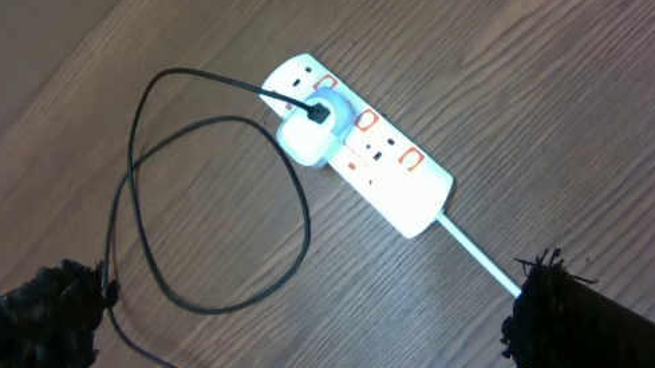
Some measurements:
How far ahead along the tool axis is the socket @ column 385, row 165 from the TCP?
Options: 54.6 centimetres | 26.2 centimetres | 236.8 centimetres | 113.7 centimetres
26.2 centimetres
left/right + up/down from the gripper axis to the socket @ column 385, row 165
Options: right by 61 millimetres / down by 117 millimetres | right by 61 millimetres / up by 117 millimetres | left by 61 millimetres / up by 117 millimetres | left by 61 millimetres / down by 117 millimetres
right by 61 millimetres / down by 117 millimetres
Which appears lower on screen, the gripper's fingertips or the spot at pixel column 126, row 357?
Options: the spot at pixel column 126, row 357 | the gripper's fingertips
the spot at pixel column 126, row 357
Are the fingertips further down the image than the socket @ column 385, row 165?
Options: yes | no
yes
